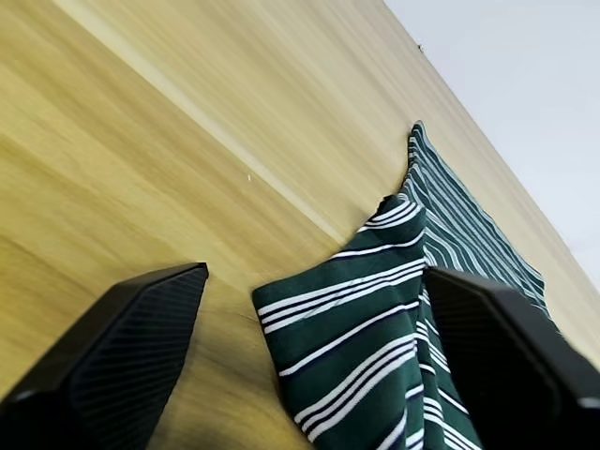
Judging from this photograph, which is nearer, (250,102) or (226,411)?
(226,411)

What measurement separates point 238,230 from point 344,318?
61 mm

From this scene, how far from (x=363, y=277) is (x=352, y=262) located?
0.010 m

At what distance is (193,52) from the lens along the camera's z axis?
0.143m

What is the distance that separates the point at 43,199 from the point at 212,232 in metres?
0.048

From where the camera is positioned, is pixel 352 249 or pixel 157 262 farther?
pixel 352 249

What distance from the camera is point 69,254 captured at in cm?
7.5

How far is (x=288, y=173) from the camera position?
6.07 inches

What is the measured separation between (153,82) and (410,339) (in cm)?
16.2

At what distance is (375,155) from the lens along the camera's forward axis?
0.246m

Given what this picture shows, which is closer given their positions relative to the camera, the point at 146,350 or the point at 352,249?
the point at 146,350

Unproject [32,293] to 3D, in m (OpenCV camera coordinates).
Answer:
(-0.065, 0.012, 0.068)

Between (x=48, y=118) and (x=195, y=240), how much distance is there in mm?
55

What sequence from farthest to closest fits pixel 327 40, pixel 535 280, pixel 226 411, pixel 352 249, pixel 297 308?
pixel 535 280 → pixel 327 40 → pixel 352 249 → pixel 297 308 → pixel 226 411

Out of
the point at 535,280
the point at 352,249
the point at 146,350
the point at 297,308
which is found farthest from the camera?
the point at 535,280

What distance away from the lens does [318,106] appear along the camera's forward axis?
21.2 centimetres

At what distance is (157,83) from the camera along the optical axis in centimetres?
11.9

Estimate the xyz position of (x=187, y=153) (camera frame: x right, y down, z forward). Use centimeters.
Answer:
(-4.7, -3.7, 11.5)

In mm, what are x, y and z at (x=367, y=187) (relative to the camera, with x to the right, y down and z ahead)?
(48, -42, 211)

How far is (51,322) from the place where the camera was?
68mm

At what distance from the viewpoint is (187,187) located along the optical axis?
10.8cm

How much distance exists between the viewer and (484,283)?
68mm

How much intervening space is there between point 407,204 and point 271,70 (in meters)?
0.127
